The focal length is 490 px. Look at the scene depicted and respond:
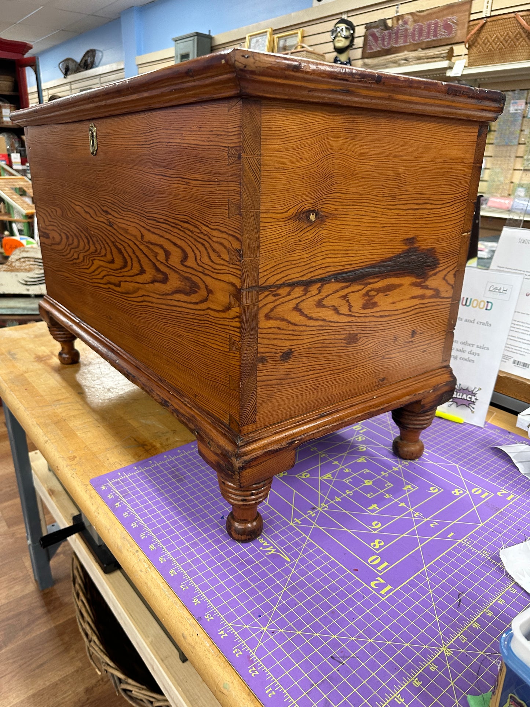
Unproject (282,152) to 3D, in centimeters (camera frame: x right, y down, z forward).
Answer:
(2, -20, 50)

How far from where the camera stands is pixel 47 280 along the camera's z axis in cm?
116

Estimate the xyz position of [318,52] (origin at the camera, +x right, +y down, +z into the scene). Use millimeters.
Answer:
(349, -1971, 3240)

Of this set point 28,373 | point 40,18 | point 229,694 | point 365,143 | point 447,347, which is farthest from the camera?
point 40,18

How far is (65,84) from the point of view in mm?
7809

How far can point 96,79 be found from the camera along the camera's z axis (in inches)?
272

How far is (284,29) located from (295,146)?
11.8ft

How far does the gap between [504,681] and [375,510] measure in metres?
0.35

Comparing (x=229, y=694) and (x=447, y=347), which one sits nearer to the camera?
(x=229, y=694)

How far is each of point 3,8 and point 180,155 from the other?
288 inches

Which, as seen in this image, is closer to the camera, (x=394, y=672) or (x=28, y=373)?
(x=394, y=672)

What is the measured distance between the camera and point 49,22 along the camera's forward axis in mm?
6621

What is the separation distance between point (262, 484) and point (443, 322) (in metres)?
0.39

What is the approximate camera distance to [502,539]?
0.67 m

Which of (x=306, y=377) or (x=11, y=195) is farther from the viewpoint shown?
(x=11, y=195)

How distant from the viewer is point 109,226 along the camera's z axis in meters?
0.80

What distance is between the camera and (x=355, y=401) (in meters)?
0.70

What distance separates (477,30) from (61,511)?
90.9 inches

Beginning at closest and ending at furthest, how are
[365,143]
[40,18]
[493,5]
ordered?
[365,143]
[493,5]
[40,18]

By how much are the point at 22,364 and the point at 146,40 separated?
593 centimetres

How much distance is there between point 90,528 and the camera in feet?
3.13

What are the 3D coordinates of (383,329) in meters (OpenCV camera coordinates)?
(0.17, -0.03, 0.70)

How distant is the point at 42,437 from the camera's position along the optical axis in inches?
34.3
